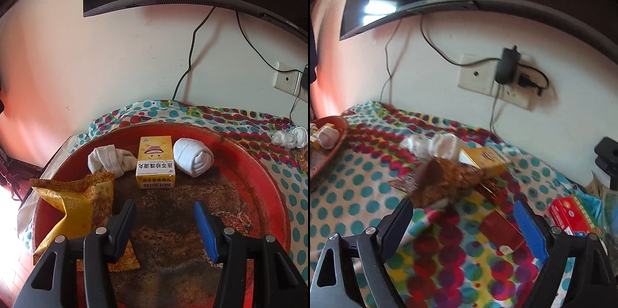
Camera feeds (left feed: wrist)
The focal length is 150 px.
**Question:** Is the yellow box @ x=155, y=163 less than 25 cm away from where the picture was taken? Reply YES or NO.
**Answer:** YES

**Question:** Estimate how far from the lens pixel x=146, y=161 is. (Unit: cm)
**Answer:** 20 cm

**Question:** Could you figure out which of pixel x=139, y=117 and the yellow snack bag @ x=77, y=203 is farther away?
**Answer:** pixel x=139, y=117

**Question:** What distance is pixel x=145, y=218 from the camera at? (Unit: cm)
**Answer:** 17 cm

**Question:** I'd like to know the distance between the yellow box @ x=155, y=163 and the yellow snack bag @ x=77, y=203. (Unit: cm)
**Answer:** 11 cm

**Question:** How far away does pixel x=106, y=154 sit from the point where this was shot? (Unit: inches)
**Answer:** 8 in

